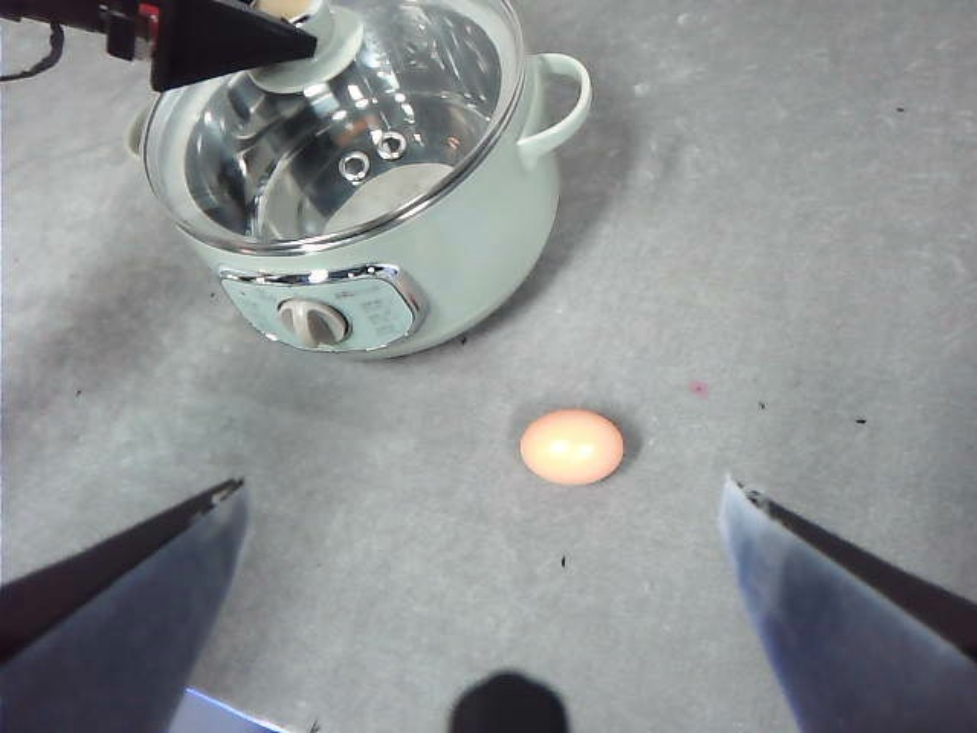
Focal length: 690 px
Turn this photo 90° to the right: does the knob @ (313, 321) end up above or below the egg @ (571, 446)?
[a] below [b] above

[b] above

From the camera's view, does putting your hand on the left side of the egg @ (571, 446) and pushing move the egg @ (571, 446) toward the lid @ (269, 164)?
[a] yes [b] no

[b] no

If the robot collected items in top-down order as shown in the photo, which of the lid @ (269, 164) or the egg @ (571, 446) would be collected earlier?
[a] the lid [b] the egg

[a] the lid

